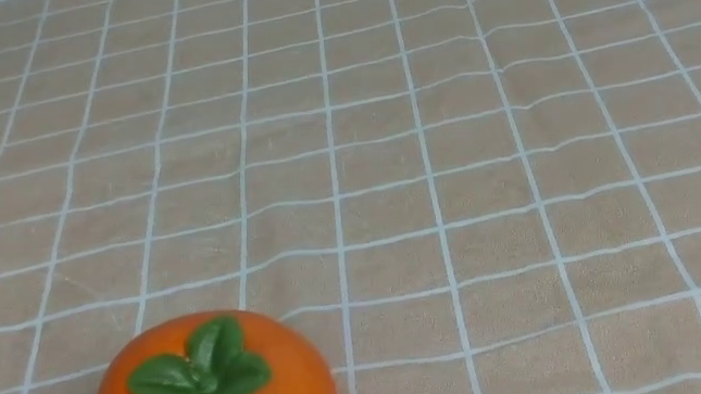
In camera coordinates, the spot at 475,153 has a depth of 494 mm.
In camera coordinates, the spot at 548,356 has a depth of 384 mm.
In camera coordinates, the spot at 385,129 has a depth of 528 mm.
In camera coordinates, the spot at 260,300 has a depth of 450 mm.
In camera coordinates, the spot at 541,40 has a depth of 556 mm.
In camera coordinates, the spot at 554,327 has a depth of 394 mm.
